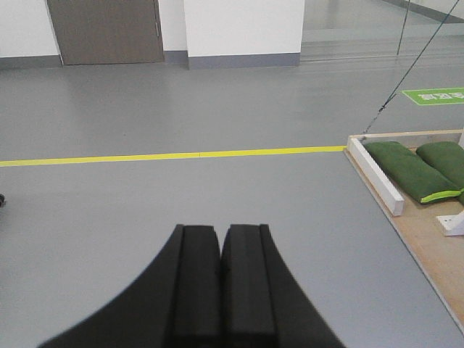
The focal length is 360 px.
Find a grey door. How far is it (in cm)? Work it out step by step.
Location: (105, 29)
Edges: (54, 32), (160, 32)
Size in the image = 160 − 54 = 106 px
Physical size ≈ 91.3 cm
Distance from the camera = focal length × physical size ÷ size in the image = 360 × 91.3 ÷ 106 = 310.1 cm
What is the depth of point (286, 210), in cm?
147.7
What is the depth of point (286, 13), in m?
2.891
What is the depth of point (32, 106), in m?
2.523
